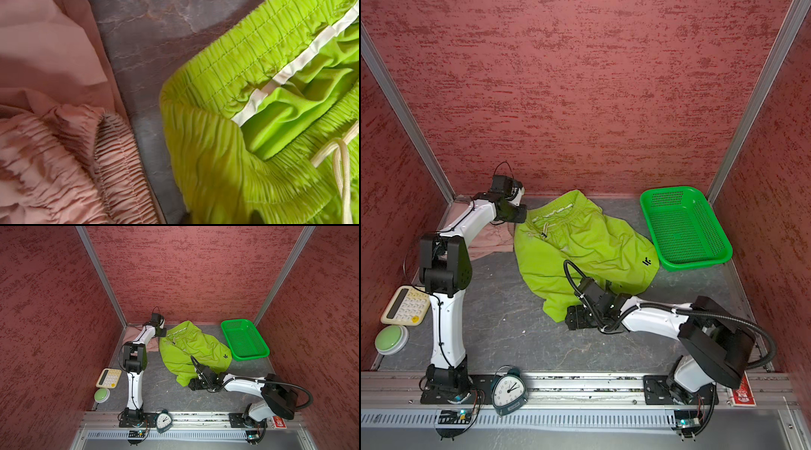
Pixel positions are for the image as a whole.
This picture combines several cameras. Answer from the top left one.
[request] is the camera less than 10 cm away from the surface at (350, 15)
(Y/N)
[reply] N
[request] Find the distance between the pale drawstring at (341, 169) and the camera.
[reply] 13.6 cm
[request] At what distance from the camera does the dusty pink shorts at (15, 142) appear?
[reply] 14.1 cm
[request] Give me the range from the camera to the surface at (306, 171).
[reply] 14.6 cm
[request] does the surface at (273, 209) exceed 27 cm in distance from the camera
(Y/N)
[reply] N
